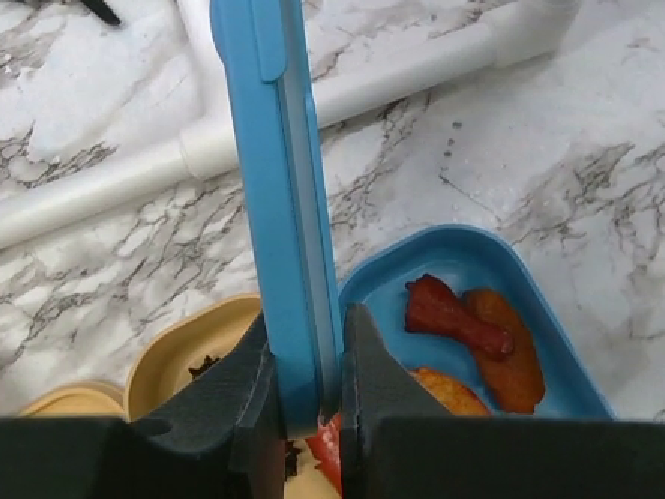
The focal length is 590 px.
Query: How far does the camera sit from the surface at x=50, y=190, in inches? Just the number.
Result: 13.0
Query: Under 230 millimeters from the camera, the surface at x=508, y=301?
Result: no
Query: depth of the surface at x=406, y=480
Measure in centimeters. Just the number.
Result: 3.2
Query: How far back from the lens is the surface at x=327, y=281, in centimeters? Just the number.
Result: 10.8
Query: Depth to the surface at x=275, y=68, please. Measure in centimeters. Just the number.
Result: 9.1
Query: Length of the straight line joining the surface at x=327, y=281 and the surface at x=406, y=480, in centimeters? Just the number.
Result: 7.6
